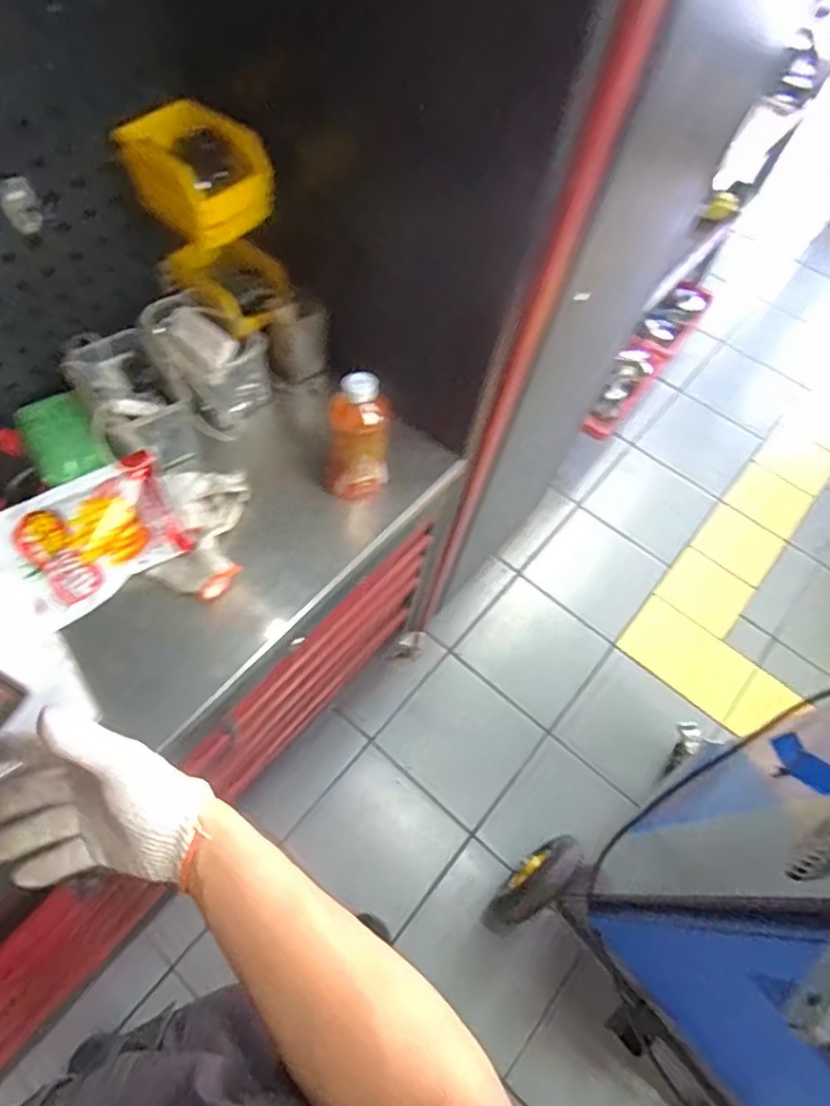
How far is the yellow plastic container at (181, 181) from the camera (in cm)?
72.9
